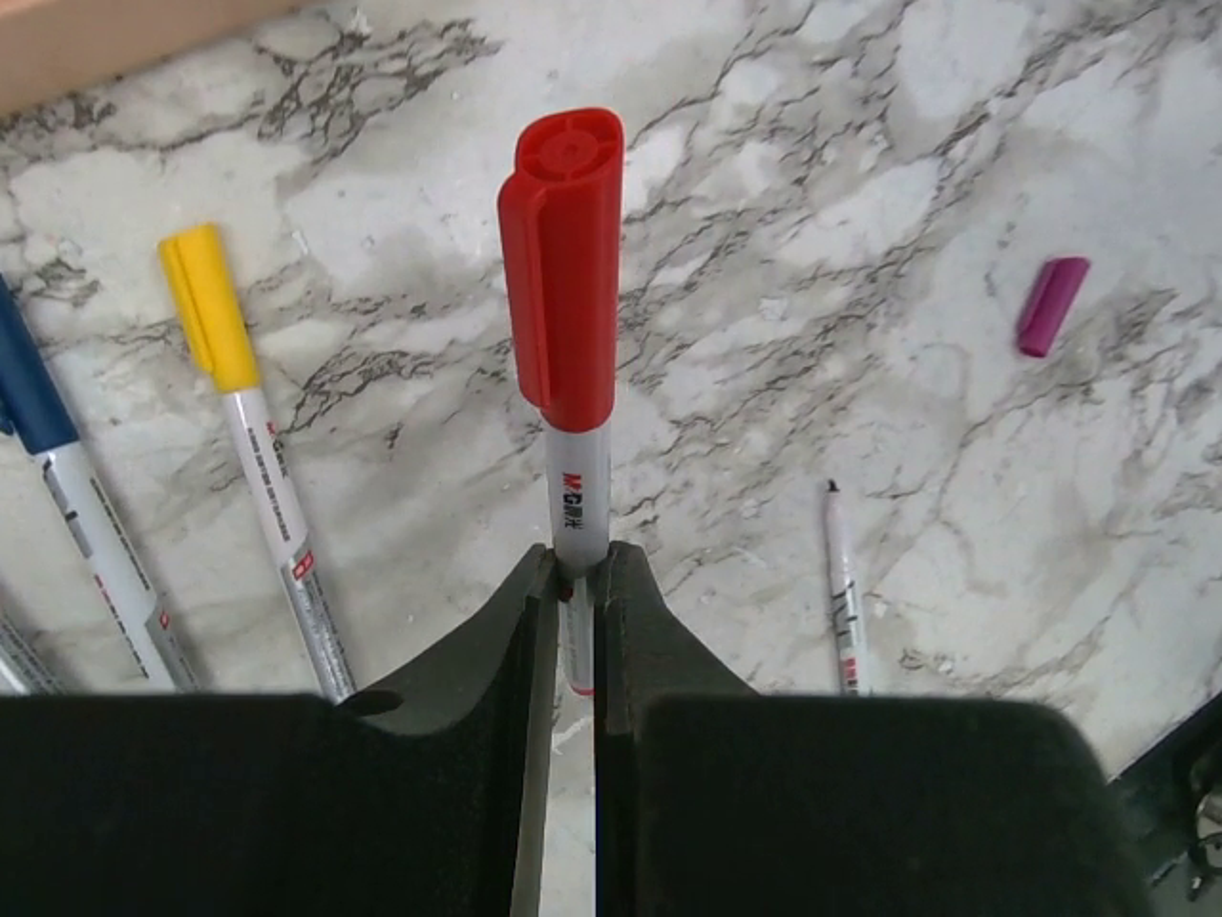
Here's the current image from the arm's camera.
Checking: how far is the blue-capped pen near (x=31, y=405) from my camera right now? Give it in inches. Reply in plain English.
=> From the lens, the blue-capped pen near (x=31, y=405) is about 6.7 inches away.
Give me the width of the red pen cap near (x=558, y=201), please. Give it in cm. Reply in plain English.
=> From the image, the width of the red pen cap near (x=558, y=201) is estimated at 1.2 centimeters.
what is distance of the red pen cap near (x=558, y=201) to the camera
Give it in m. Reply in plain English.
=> The z-distance from the camera to the red pen cap near (x=558, y=201) is 0.075 meters.
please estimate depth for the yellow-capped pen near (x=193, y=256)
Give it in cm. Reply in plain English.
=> Seen from the camera, the yellow-capped pen near (x=193, y=256) lies at a depth of 17.9 centimeters.
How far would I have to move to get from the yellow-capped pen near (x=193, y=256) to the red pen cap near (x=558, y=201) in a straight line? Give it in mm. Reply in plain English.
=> The yellow-capped pen near (x=193, y=256) and the red pen cap near (x=558, y=201) are 144 millimeters apart.
